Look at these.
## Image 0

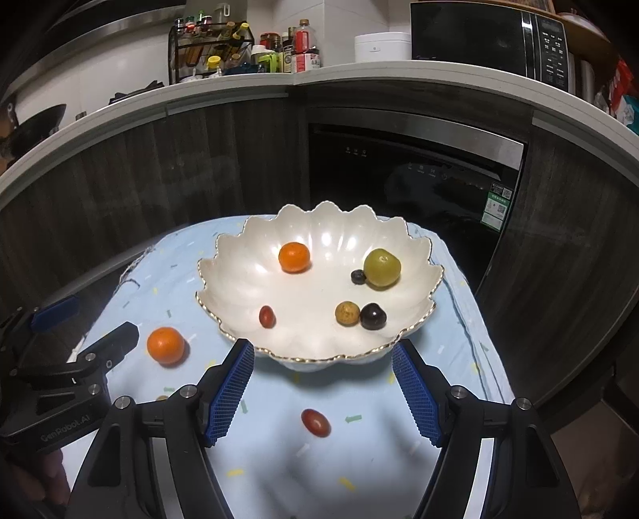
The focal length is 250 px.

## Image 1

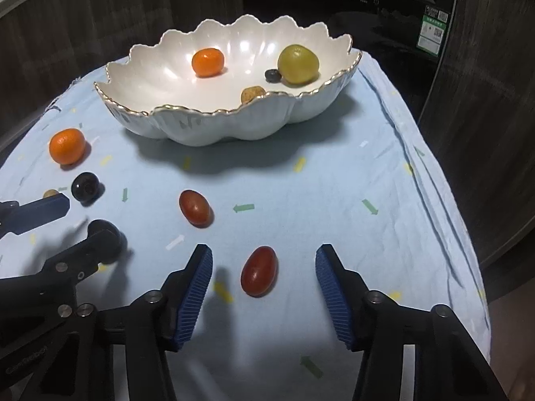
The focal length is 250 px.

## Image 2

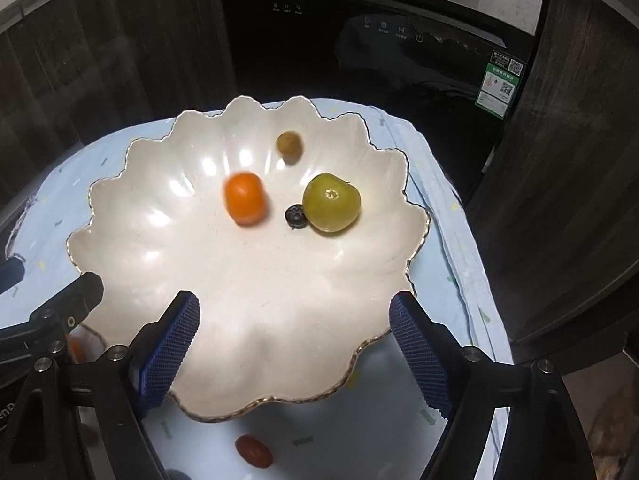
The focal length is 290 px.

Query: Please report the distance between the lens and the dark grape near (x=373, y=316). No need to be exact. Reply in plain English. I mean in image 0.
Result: I'd estimate 26 cm.
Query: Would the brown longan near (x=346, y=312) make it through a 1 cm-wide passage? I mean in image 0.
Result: no
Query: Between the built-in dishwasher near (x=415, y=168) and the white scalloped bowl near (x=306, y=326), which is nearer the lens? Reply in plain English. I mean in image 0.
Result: The white scalloped bowl is closer.
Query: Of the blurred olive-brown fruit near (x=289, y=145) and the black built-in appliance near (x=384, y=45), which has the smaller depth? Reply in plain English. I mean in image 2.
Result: Should be the blurred olive-brown fruit.
